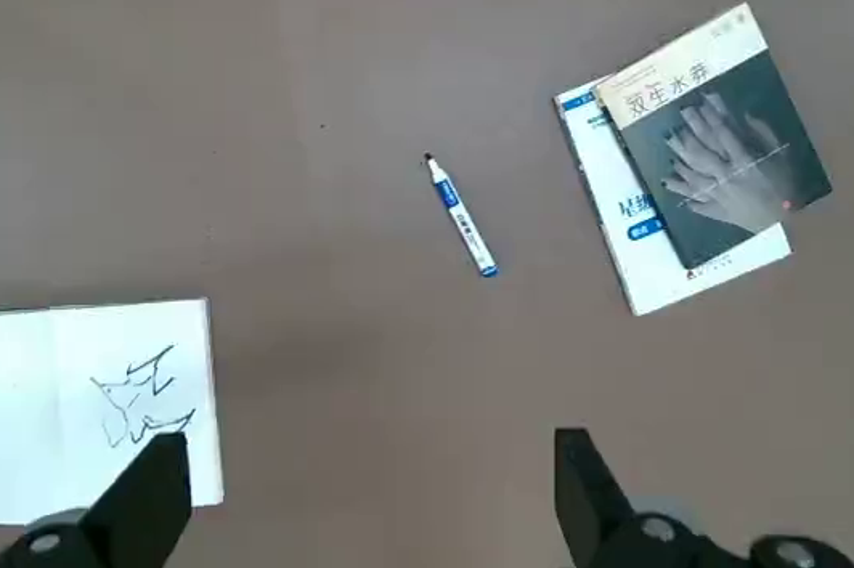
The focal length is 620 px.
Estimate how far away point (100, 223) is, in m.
0.607
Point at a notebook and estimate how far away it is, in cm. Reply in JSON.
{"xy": [55, 414], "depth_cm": 60.4}
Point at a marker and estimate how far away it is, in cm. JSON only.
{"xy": [459, 217], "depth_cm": 61.3}
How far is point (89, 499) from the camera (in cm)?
61.0
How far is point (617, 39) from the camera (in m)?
0.619
